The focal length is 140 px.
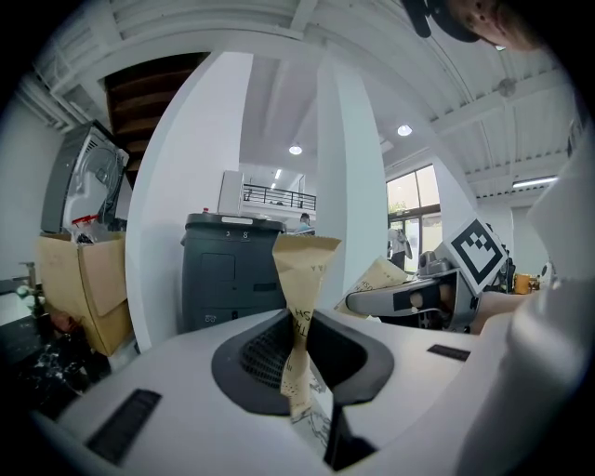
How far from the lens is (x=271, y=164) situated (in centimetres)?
564.2

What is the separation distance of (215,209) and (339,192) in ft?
5.29

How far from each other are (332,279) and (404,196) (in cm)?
699.0

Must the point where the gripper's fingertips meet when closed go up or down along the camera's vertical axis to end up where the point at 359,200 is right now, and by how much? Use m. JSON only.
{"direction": "up", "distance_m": 0.187}

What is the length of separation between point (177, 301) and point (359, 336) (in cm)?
106.2

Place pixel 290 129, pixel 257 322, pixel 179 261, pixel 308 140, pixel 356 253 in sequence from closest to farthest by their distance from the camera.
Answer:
1. pixel 257 322
2. pixel 356 253
3. pixel 179 261
4. pixel 290 129
5. pixel 308 140

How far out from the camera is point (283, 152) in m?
5.16

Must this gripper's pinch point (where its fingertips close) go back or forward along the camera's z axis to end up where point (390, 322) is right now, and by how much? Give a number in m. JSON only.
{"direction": "forward", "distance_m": 0.032}

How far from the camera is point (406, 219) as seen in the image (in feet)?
17.05

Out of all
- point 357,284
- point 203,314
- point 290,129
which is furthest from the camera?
point 290,129

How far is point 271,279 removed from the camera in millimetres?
670

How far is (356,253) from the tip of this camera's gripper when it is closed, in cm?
37.2

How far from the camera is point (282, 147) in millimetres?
4898

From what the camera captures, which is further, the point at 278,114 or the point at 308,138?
the point at 308,138

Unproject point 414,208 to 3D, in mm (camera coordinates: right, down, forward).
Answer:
(4955, -1289, 4791)

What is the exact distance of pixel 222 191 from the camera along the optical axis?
1.71 m

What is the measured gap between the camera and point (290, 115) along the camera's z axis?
364.2 cm

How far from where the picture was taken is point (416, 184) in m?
4.58

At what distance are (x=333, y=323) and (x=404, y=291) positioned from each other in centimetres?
10.0

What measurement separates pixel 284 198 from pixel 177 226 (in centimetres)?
588.9

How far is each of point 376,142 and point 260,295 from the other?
0.89 meters

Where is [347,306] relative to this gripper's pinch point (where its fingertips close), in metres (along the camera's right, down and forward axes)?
(0.059, 0.034, 0.056)

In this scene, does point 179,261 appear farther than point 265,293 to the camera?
Yes

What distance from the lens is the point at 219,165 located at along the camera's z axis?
1.48 meters

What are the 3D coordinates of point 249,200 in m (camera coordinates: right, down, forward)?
(-2.032, -1.717, 5.866)

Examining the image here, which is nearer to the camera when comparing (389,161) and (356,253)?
(356,253)

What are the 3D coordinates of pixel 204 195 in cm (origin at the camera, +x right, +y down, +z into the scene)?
(-85.2, -41.1, 115.0)
